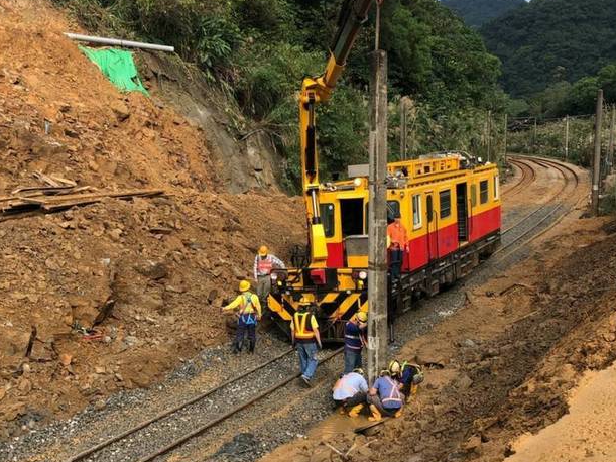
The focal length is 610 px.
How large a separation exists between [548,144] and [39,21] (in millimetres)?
49179

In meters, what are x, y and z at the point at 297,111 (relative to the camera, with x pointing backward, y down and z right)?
(-21.97, -4.32, -0.36)

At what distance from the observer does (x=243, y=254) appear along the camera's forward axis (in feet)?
46.8

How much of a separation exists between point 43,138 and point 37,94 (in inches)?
76.4

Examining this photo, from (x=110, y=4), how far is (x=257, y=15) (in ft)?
25.4

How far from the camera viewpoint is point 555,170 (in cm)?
4025

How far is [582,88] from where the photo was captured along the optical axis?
68.0 metres

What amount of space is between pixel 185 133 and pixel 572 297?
11003 millimetres

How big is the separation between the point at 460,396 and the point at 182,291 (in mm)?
5925

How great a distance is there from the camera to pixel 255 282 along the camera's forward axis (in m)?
13.3

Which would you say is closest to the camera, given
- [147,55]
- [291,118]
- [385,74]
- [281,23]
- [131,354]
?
[385,74]

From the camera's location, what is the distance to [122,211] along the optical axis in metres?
12.5

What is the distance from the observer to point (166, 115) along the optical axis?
1720cm

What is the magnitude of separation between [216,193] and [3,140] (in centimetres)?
588

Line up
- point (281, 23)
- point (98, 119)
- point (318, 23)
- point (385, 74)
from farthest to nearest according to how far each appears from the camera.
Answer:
point (318, 23), point (281, 23), point (98, 119), point (385, 74)

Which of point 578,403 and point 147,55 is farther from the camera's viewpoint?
point 147,55

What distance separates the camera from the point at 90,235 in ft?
37.5

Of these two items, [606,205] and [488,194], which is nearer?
[488,194]

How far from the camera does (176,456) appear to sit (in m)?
7.85

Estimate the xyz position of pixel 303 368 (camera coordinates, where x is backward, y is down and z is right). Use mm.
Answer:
(-10037, 2230, -63)

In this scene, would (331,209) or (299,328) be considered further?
(331,209)

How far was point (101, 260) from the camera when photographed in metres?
11.1

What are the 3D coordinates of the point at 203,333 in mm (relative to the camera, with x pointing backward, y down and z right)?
(-11380, 1877, -1926)
